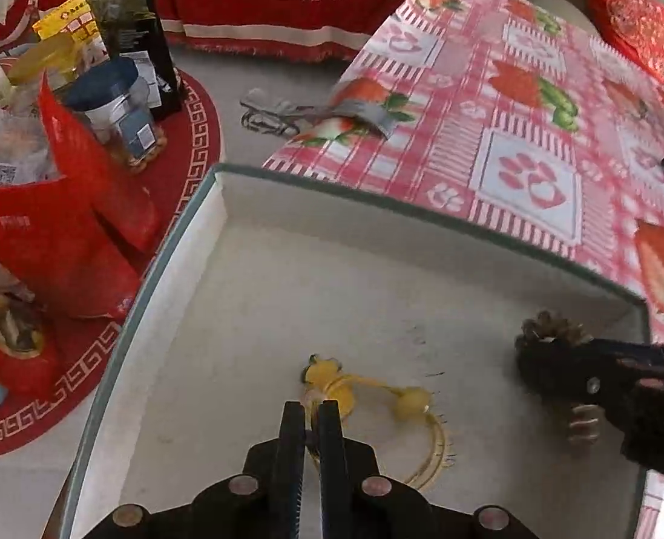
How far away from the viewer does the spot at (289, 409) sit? ~10.9cm
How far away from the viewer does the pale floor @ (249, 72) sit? ~105.8cm
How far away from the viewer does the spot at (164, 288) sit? ~12.8cm
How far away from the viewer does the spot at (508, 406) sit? ~13.6cm
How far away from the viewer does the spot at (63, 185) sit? ~19.9cm
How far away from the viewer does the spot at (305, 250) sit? ~16.2cm
